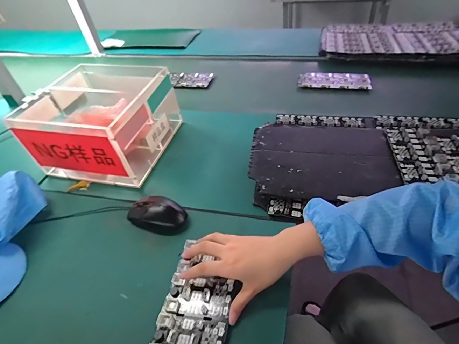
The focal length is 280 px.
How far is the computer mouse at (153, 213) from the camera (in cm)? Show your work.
Opposite edges: (130, 207), (185, 226)
True size ≈ 10.9 cm
Size in the image = sqrt((185 - 130)^2 + (226 - 207)^2) = 58 px
Depth = focal length * true size / size in the image = 280 * 10.9 / 58 = 52.6 cm
